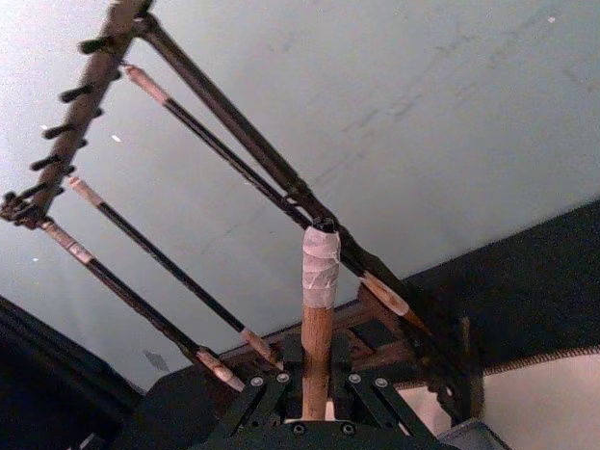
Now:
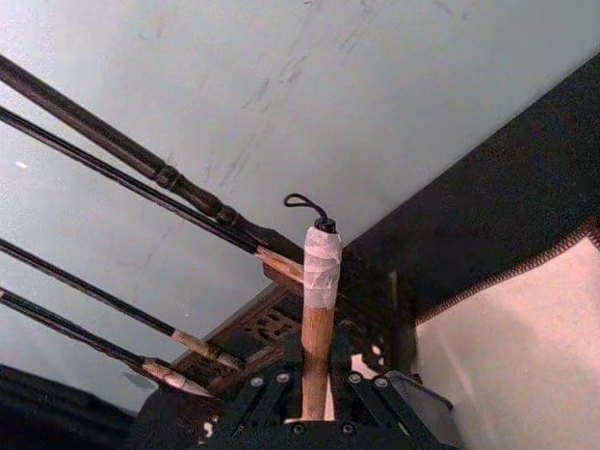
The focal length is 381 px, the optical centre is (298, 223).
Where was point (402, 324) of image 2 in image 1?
[472, 371]
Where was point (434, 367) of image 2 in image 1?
[503, 421]
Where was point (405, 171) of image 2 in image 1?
[485, 220]
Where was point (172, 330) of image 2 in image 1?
[242, 326]
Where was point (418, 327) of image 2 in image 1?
[486, 377]
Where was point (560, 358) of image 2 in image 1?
out of view
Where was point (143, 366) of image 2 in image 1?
[198, 354]
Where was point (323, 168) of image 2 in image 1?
[404, 200]
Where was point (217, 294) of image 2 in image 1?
[260, 296]
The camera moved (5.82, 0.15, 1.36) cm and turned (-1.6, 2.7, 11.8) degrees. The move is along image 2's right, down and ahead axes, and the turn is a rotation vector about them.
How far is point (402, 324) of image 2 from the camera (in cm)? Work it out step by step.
Same point in image 1: (472, 371)
Lens distortion: small
Corrected for the turn = (472, 371) rotated by (1.6, -2.7, -11.8) degrees = (474, 320)
Disparity in x = 474 − 402 = 72 px
Pixels from centre = 474 − 298 = 176 px
Depth = (focal length × move right − pixels from centre × move ahead) ÷ disparity = (381 × 5.82 − 176 × 1.36) ÷ 72 = (2217.42 − 239.36) ÷ 72 = 1978.06 ÷ 72 = 27.5 cm
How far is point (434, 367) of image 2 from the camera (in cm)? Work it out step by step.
Same point in image 1: (503, 421)
Lens distortion: small
Corrected for the turn = (503, 421) rotated by (1.6, -2.7, -11.8) degrees = (512, 361)
Disparity in x = 512 − 434 = 78 px
Pixels from centre = 512 − 298 = 214 px
Depth = (focal length × move right − pixels from centre × move ahead) ÷ disparity = (381 × 5.82 − 214 × 1.36) ÷ 78 = (2217.42 − 291.04) ÷ 78 = 1926.38 ÷ 78 = 24.7 cm
